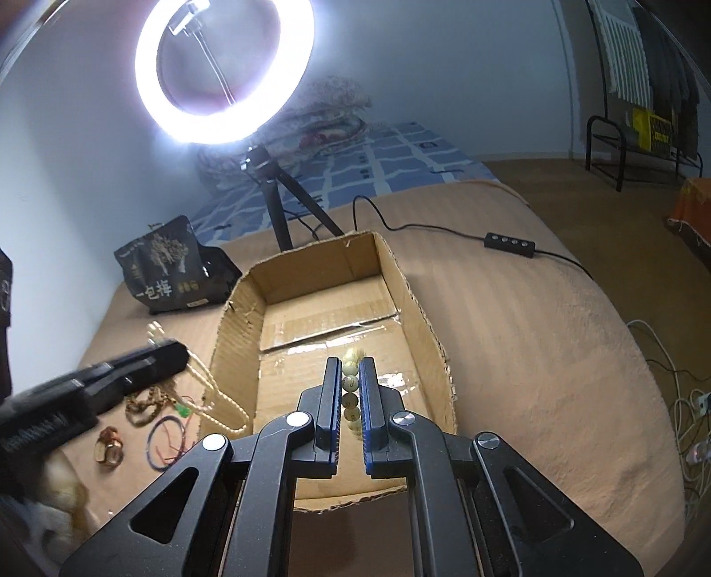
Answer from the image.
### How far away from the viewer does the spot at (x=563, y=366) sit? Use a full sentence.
The spot at (x=563, y=366) is at a depth of 18.3cm.

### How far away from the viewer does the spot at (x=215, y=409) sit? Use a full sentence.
The spot at (x=215, y=409) is at a depth of 18.9cm.

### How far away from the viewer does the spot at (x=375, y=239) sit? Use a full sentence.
The spot at (x=375, y=239) is at a depth of 30.5cm.

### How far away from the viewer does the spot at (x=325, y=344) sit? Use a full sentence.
The spot at (x=325, y=344) is at a depth of 27.6cm.

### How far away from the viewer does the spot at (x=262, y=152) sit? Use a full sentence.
The spot at (x=262, y=152) is at a depth of 29.7cm.

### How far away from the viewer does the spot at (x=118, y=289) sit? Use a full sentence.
The spot at (x=118, y=289) is at a depth of 57.2cm.

